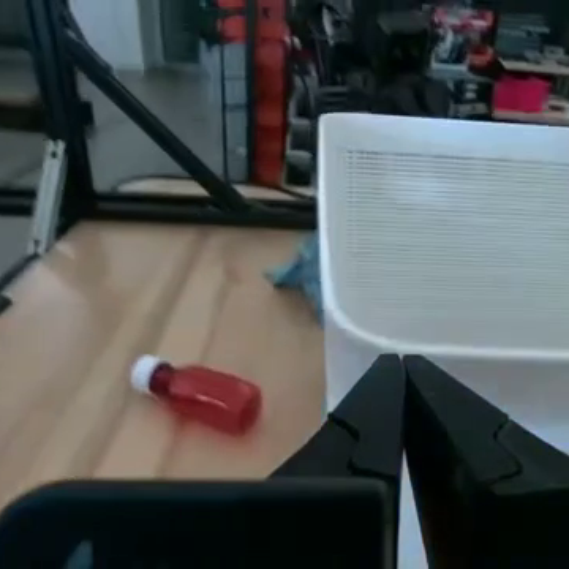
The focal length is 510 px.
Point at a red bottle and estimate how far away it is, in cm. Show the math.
Location: (211, 395)
Edge pixels: (134, 368), (258, 414)
Apparent span = √((258 − 134)² + (414 − 368)²) = 132 px
Physical span ≈ 10.8 cm
Distance from the camera = focal length × physical span / apparent span = 510 × 10.8 / 132 = 41.7 cm
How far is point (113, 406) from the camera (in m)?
0.401
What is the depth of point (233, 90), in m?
2.457
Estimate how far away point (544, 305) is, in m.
0.433
